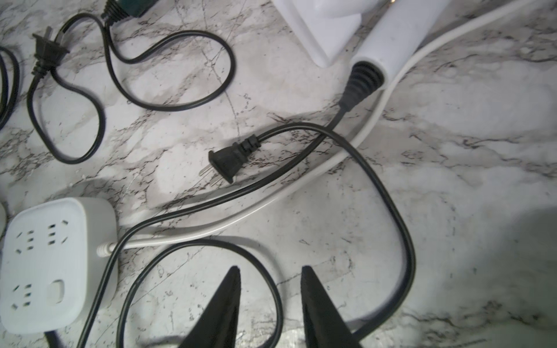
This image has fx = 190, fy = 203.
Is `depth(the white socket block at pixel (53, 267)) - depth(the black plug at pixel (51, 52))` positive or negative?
negative
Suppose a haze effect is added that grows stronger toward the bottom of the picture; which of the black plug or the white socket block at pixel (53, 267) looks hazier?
the white socket block
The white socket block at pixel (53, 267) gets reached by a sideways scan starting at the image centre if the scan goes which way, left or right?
left
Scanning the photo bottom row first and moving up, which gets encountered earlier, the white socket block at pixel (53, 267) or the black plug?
the white socket block
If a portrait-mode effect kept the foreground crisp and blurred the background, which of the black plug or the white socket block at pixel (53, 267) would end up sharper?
the white socket block
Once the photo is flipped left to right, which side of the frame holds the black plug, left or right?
right
